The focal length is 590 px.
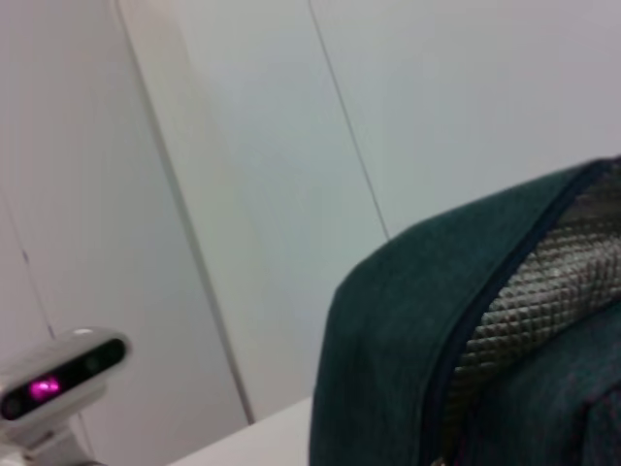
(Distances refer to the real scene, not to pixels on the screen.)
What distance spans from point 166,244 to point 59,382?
0.983 m

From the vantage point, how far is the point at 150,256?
1.295m

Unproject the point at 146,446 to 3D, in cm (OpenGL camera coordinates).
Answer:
(-36.3, -44.6, -125.4)

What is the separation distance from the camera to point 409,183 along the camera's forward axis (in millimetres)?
646

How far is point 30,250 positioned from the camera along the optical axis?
3.950 ft

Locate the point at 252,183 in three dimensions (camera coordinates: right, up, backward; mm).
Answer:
(-109, 87, -985)

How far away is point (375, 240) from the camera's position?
2.417 ft

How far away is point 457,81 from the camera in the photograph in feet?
1.778

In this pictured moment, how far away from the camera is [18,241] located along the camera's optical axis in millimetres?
1198

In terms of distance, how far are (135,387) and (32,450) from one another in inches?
37.32

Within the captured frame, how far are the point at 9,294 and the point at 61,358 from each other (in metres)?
0.944

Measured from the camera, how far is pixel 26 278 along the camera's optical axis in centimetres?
119.4

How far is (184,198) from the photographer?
132.1 cm

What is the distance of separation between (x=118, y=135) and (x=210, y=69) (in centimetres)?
40.8

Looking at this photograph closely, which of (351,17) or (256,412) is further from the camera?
(256,412)

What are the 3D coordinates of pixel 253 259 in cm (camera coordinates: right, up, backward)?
(-11.9, -4.5, -109.4)

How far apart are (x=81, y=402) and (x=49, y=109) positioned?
3.442ft

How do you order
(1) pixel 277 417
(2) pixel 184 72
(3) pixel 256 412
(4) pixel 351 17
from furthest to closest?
(3) pixel 256 412, (2) pixel 184 72, (1) pixel 277 417, (4) pixel 351 17

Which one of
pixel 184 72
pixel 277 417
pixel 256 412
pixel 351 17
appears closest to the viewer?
pixel 351 17

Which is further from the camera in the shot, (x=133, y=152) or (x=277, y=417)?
(x=133, y=152)

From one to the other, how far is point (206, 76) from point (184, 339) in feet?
1.951

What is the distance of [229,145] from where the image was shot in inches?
40.00

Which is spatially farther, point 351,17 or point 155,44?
point 155,44
